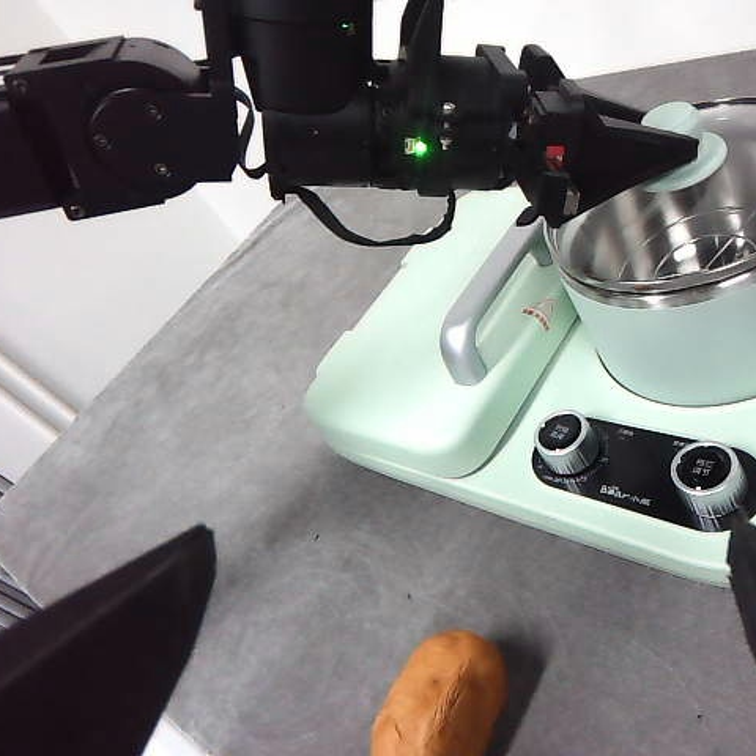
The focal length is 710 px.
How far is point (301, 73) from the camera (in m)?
0.29
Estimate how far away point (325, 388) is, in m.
0.52
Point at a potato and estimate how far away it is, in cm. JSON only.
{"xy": [440, 696], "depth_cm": 36.3}
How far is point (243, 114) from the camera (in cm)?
32.5
